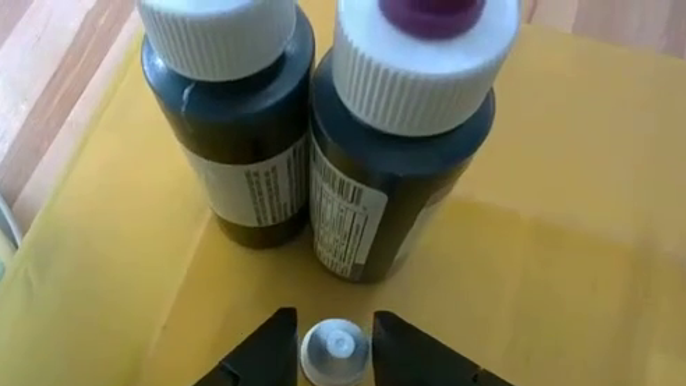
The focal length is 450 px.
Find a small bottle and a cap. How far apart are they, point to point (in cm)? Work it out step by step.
Small bottle: pixel (402, 95), depth: about 6.7 cm
Cap: pixel (219, 39), depth: about 7.1 cm
Offset in the image plane: about 3.0 cm
Depth offset = 7.1 - 6.7 = 0.4 cm
Straight-line distance = sqrt(offset in the image plane^2 + depth offset^2) = sqrt(3.0^2 + 0.4^2) = 3.0 cm
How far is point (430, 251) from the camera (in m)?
0.155
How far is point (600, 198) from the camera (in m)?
0.161
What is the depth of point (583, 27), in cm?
18.6
